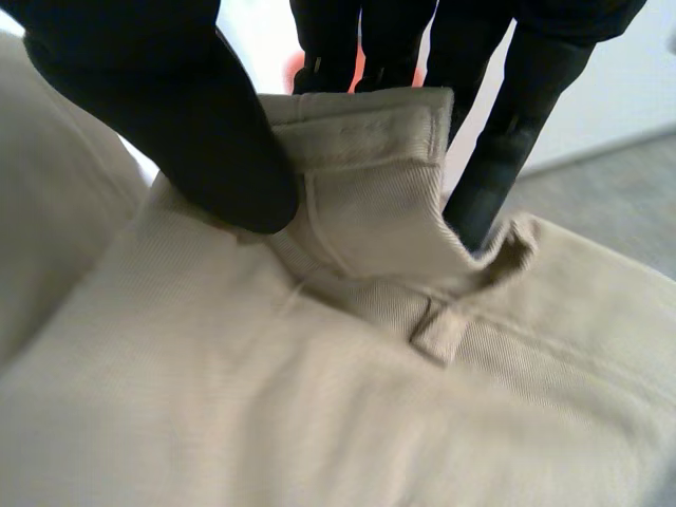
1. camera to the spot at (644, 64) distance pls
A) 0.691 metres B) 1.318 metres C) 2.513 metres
A
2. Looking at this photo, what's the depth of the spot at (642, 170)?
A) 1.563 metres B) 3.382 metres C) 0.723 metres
C
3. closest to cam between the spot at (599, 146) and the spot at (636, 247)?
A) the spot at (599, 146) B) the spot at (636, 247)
B
